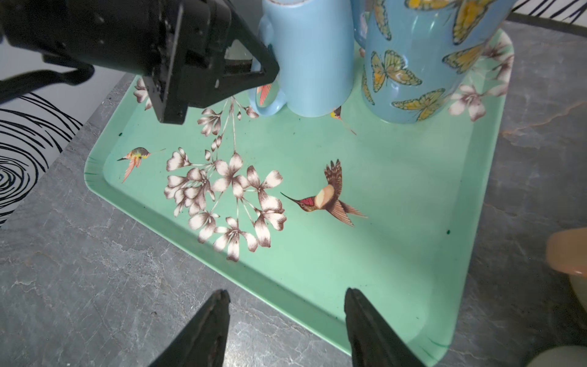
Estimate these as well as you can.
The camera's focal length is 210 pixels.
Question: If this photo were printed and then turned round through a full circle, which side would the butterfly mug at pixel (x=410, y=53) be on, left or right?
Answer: right

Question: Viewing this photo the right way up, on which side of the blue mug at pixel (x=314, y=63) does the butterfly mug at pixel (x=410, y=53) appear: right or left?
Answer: right

